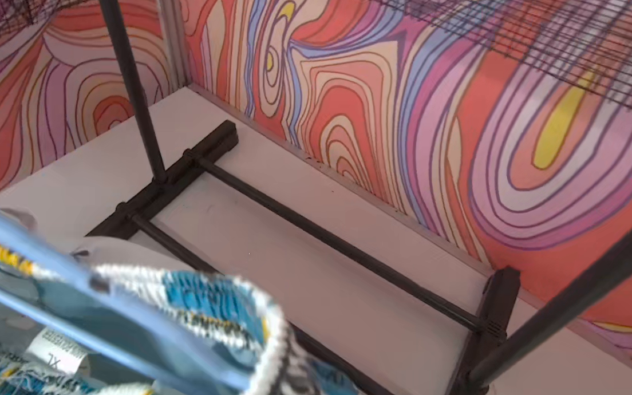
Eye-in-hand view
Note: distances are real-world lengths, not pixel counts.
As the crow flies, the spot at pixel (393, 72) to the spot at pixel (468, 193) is 0.210 m.
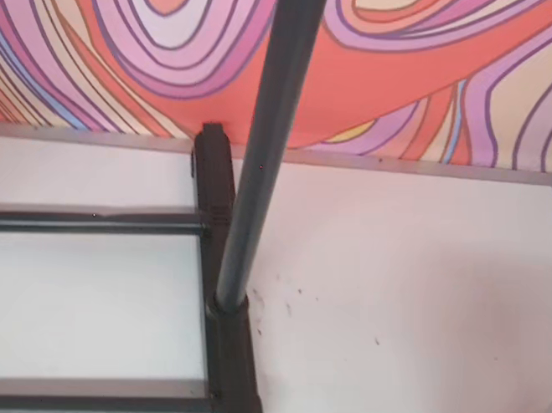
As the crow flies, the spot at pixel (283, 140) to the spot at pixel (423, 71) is 0.303 m.
